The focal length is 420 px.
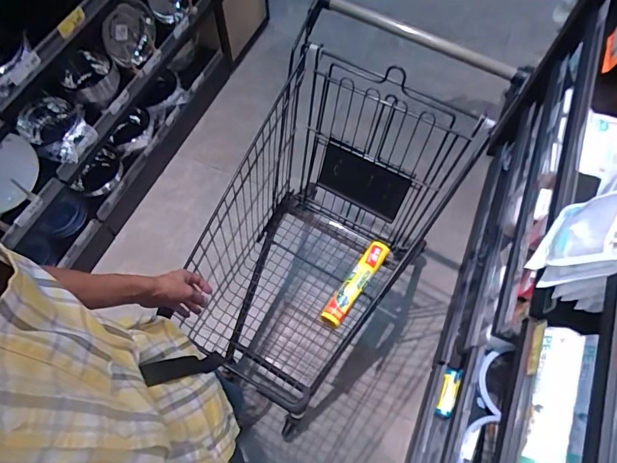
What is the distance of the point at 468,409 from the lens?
0.961 meters

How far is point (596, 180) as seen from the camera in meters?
0.875

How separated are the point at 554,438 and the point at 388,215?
0.586m

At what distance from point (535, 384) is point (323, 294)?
1.698 feet

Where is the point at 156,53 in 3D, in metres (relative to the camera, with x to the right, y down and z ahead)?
(-0.499, -0.583, 1.378)

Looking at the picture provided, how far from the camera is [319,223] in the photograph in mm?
1235

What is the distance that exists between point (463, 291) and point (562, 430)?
0.855 metres

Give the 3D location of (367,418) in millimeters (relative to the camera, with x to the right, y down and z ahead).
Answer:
(190, 600, 1350)

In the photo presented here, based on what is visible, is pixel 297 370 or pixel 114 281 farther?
pixel 297 370

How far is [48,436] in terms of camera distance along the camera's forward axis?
25.8 centimetres

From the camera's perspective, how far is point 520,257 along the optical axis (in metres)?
0.975

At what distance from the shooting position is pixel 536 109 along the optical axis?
1415 millimetres

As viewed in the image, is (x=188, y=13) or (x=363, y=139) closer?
(x=363, y=139)

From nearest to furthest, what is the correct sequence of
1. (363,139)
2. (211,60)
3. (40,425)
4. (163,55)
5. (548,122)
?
(40,425), (363,139), (548,122), (163,55), (211,60)

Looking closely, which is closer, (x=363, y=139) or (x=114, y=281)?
(x=114, y=281)

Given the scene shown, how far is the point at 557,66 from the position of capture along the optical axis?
1.300 m

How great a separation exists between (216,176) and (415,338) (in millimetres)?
968

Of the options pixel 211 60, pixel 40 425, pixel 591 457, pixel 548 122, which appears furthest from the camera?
pixel 211 60

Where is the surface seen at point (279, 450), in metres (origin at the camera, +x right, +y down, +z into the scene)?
(-0.092, 0.691, 1.327)

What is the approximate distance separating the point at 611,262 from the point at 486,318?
1.906 ft

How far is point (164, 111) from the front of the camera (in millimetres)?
1567

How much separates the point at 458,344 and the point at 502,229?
0.380m

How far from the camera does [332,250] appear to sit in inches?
46.07
